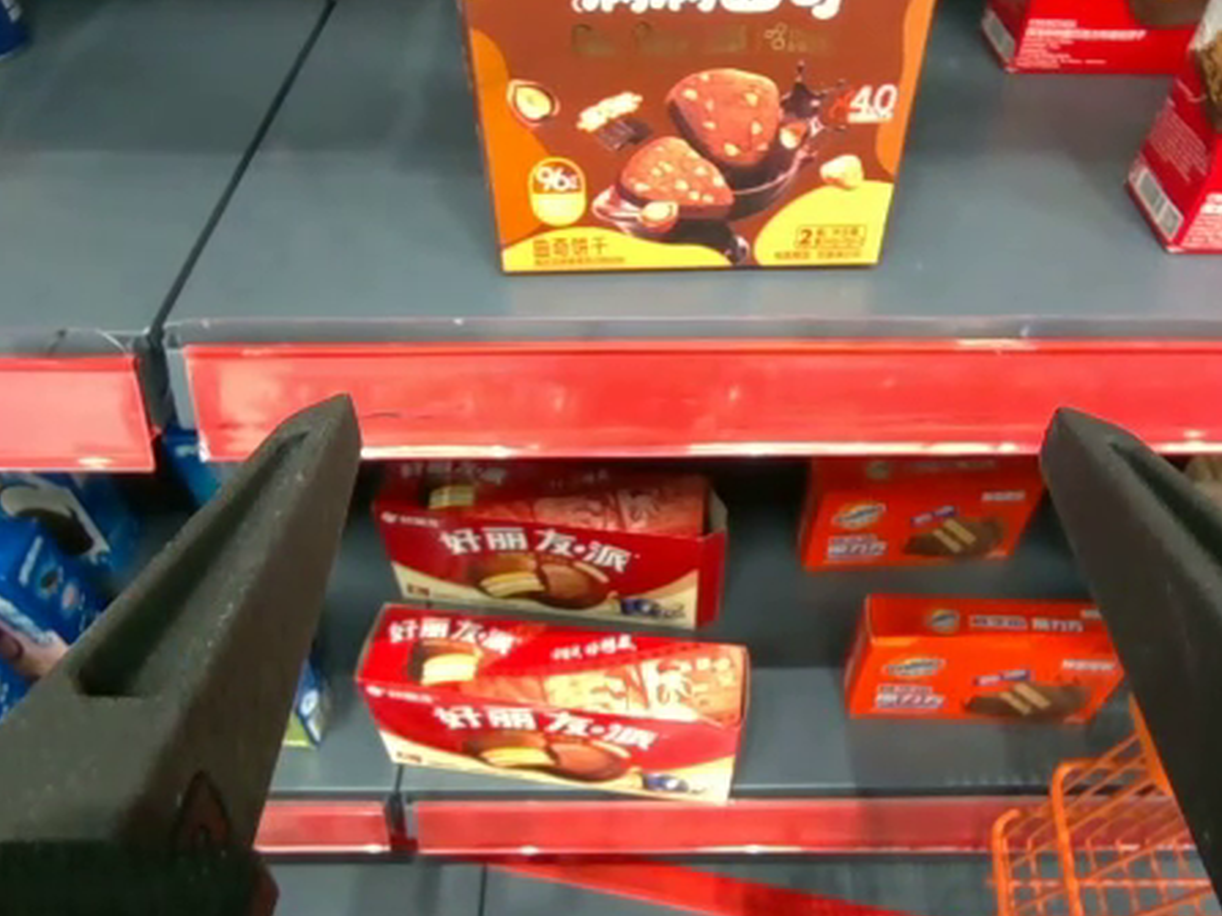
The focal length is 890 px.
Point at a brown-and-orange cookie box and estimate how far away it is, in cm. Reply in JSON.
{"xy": [512, 698], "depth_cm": 50.2}
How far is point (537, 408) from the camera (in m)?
0.288
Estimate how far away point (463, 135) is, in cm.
37.0
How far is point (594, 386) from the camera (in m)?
0.287
